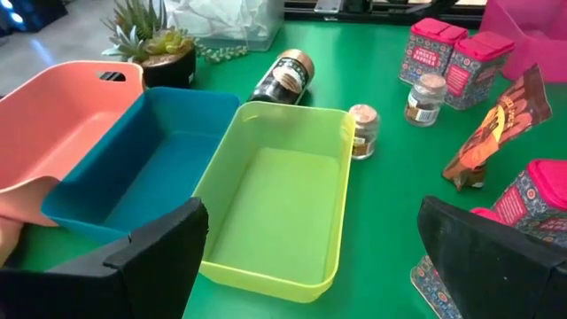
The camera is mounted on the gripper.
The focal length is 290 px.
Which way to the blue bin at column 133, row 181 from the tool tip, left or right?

left

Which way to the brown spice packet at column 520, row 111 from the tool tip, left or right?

right

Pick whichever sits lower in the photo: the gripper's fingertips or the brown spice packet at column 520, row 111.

the gripper's fingertips

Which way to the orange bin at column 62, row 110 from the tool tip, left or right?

left

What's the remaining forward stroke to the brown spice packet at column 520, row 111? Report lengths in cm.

13.8 cm

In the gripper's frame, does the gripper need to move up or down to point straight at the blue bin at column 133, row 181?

down

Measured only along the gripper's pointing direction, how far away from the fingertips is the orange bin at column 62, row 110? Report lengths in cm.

28.5 cm

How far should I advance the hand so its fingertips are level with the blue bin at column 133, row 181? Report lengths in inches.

8.4 in

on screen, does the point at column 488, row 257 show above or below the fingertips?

below

